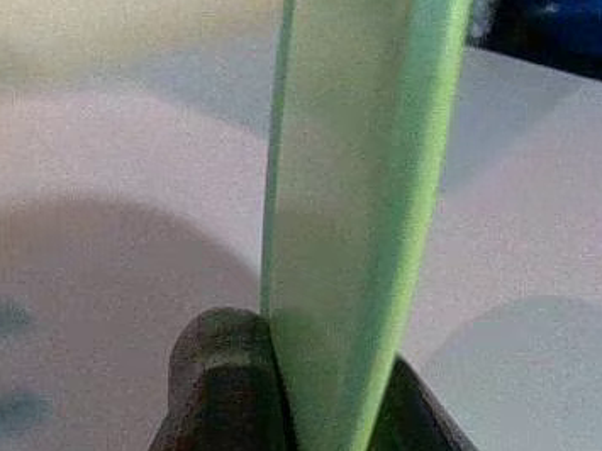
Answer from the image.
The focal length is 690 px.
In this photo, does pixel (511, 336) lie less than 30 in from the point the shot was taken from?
yes
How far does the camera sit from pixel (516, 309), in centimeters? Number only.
32.9
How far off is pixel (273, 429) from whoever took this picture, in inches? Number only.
2.5
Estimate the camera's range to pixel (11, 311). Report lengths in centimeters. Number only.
27.7
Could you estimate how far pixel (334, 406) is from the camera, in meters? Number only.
0.060
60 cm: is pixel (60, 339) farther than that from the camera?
no
